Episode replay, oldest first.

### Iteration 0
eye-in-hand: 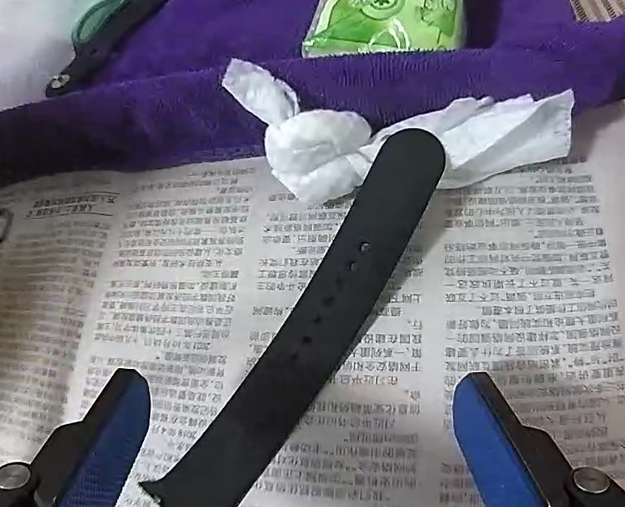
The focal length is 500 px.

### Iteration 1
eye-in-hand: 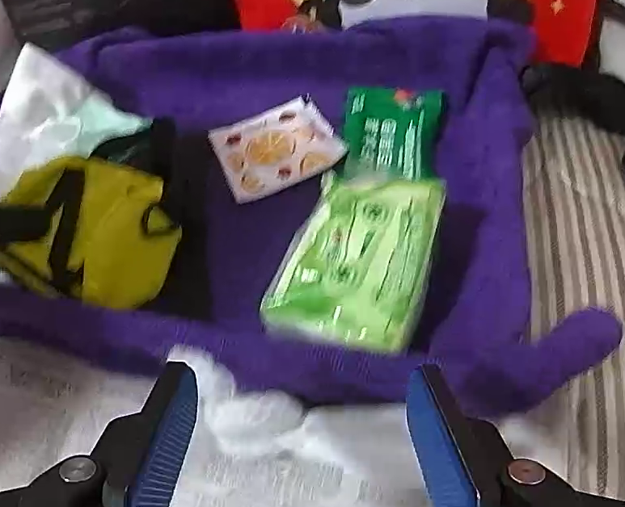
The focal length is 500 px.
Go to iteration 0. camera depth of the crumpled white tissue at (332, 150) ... 0.143 m
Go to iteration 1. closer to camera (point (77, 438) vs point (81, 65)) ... point (77, 438)
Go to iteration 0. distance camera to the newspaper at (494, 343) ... 0.130 m
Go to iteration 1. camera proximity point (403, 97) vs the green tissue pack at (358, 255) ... the green tissue pack at (358, 255)
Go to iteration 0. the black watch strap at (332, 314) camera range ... 0.140 m
